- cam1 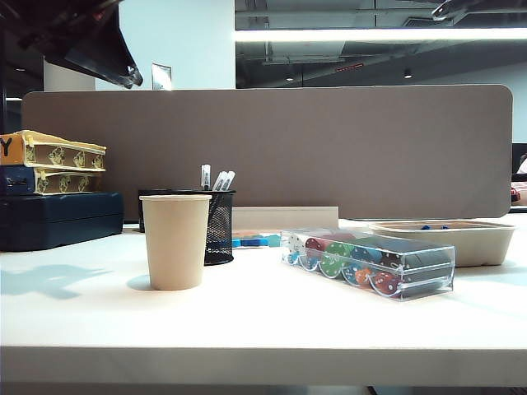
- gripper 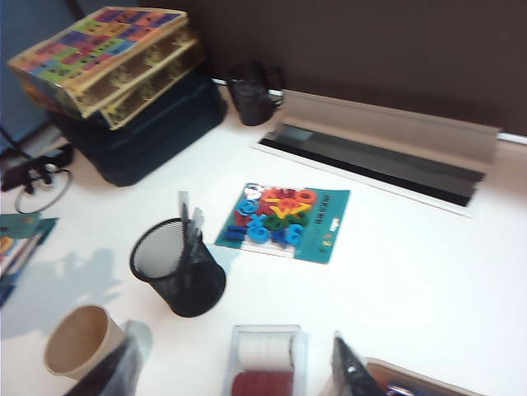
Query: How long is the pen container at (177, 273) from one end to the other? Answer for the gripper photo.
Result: 127 mm
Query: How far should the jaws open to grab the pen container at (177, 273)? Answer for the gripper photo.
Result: 77 mm
